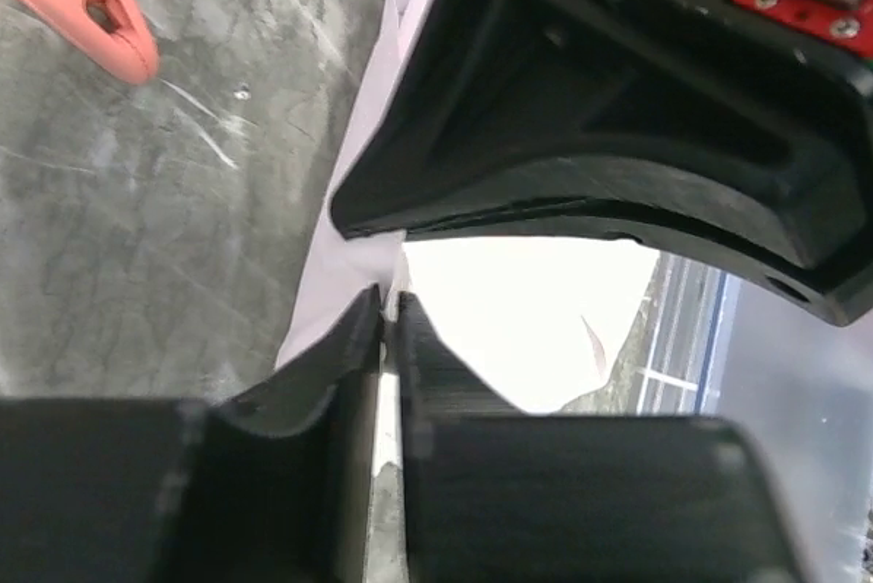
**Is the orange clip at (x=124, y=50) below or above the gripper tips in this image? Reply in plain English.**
In the image, the orange clip at (x=124, y=50) is above the gripper tips.

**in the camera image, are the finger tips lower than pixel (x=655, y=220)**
Yes.

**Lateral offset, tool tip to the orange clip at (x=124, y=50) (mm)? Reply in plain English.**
To line the gripper up with the orange clip at (x=124, y=50), it needs to move 68 millimetres to the left.

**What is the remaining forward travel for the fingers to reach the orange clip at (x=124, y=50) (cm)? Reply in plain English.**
Measured along the approach axis, the fingertips are short of the orange clip at (x=124, y=50) by 4.5 centimetres.

